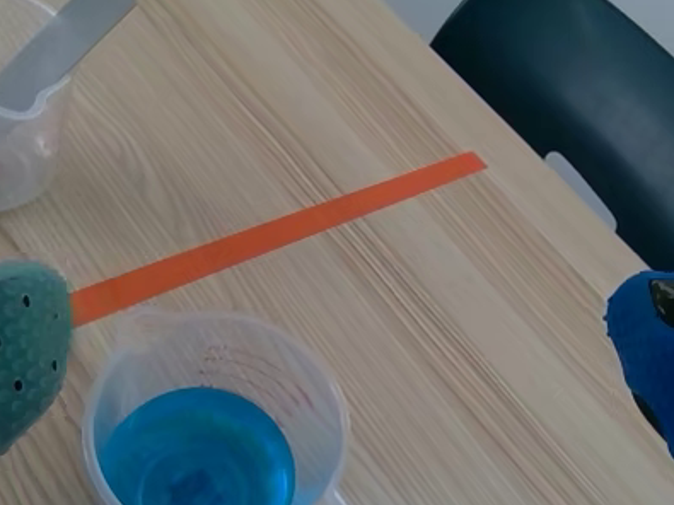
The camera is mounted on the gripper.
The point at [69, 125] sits 42.4 centimetres from the camera.
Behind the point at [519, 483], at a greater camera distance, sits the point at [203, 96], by 12.1 centimetres.
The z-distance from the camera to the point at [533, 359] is 41.4 centimetres.
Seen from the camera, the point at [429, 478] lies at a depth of 34.3 centimetres.
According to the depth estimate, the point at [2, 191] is 35.0 centimetres from the camera.
